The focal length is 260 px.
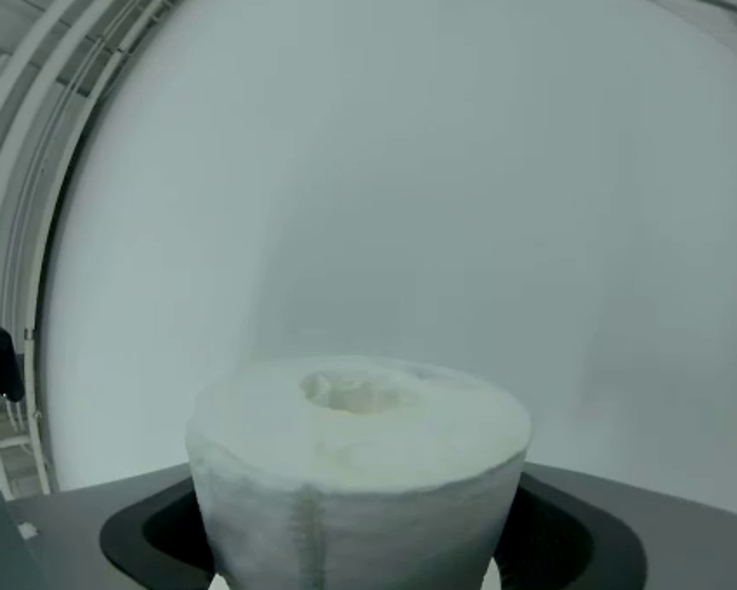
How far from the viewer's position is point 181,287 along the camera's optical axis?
29.8 centimetres

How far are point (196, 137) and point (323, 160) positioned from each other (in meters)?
0.236

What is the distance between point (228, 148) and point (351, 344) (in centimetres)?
30.6

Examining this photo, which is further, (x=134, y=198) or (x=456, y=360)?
(x=134, y=198)

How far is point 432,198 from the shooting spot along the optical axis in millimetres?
241

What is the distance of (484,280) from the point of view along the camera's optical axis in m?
0.226

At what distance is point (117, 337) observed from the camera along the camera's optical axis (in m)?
0.331

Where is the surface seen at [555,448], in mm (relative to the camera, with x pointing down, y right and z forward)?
(139, 179, 192)

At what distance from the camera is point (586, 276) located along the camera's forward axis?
0.662ft

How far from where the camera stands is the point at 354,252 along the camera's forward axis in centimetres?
25.4

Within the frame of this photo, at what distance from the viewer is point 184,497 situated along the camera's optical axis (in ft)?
0.171

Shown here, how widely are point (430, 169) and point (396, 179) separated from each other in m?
0.035

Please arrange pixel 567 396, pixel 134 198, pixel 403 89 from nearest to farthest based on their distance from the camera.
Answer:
pixel 567 396, pixel 403 89, pixel 134 198

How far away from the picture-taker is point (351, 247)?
0.255 metres

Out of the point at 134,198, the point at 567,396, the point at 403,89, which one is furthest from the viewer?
the point at 134,198

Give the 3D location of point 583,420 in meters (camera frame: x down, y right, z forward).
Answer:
(0.111, 0.203, 0.189)

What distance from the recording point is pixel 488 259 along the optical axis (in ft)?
0.744

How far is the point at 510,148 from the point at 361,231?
6.58 inches

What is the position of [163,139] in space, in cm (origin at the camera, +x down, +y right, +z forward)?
(-28.0, -34.6, 35.3)

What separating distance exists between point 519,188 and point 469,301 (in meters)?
0.117

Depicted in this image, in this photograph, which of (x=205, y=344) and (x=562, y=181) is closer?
(x=562, y=181)

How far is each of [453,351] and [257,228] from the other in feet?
0.799
